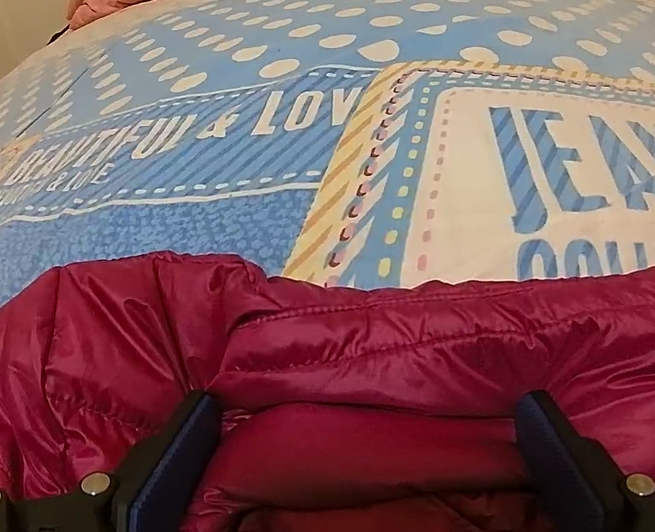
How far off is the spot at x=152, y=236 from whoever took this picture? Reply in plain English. The distance between the lens and the spot at x=152, y=236 is 6.9 inches.
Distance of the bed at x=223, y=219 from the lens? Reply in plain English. From the lens, the bed at x=223, y=219 is about 6.9 inches away.
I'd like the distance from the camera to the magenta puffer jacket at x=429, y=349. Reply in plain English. The z-distance from the camera to the magenta puffer jacket at x=429, y=349 is 3.8 inches.
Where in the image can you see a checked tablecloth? I can't find the checked tablecloth in this picture.
